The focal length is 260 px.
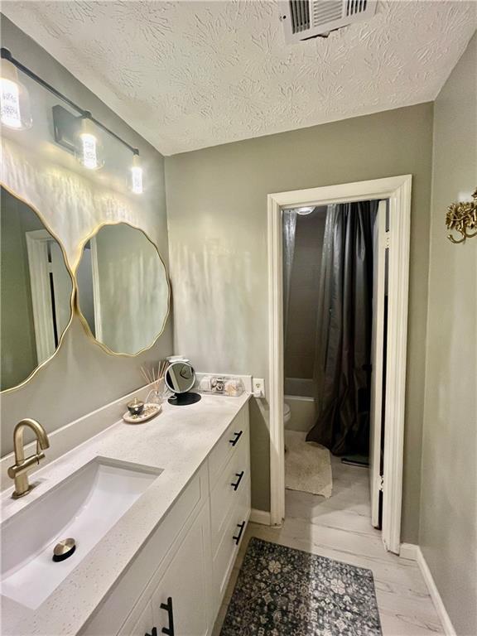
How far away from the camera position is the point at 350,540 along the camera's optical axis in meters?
1.57

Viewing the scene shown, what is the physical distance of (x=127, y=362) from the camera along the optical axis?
1359 mm

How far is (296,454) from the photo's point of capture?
2396mm

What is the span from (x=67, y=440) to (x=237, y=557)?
1.18 m

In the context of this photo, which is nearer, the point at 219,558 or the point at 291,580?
the point at 219,558

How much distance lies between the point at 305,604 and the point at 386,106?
2.43 m

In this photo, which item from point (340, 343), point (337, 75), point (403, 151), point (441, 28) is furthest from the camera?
point (340, 343)

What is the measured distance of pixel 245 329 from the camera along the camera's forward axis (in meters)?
1.62

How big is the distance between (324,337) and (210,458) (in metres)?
1.82

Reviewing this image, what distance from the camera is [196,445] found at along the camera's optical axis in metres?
1.03

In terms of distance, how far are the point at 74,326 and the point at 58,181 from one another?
0.57m

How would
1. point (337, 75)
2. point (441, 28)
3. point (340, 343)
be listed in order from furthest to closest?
point (340, 343), point (337, 75), point (441, 28)

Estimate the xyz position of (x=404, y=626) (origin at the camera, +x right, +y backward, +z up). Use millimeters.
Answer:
(728, -1148, -1353)

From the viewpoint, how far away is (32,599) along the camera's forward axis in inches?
25.0

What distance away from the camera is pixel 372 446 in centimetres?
179

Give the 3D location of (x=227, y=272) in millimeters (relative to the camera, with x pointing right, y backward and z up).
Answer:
(-69, -1625, 280)

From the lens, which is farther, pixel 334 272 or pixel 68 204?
pixel 334 272

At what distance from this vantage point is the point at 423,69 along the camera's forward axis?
107cm

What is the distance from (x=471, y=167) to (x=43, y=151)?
1565mm

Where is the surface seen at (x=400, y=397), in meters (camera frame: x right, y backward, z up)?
(0.86, -1.39, -0.42)

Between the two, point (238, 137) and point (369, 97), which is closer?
point (369, 97)

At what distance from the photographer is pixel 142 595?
2.10 feet

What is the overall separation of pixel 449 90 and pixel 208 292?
4.80ft
